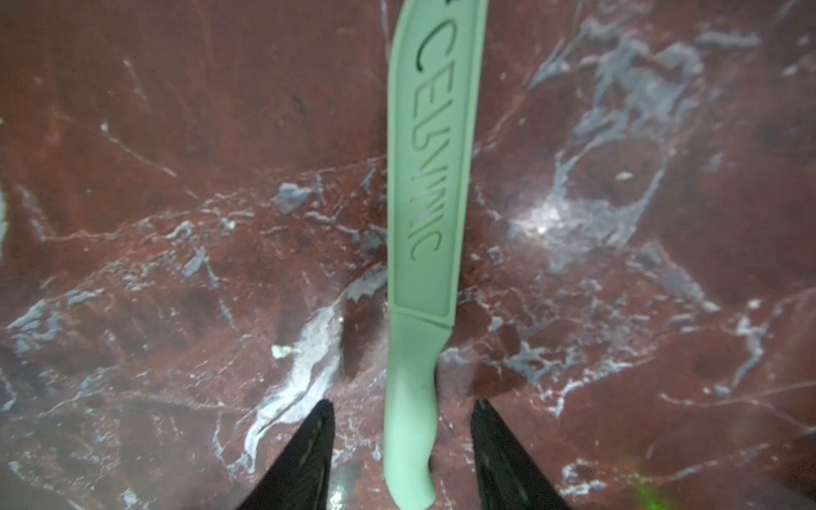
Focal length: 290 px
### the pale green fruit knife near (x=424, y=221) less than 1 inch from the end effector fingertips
No

